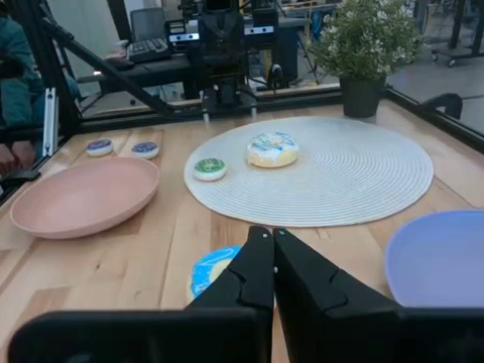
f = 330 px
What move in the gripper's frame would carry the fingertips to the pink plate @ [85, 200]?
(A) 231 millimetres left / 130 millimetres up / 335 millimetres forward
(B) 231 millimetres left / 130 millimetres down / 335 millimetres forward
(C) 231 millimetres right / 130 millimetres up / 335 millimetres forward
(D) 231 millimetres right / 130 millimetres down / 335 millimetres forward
(B)
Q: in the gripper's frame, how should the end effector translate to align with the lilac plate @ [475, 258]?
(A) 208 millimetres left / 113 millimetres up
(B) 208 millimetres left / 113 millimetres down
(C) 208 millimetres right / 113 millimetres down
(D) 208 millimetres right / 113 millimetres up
(C)
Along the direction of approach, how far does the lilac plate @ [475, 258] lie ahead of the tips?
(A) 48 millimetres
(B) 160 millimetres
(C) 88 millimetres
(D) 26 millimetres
(B)
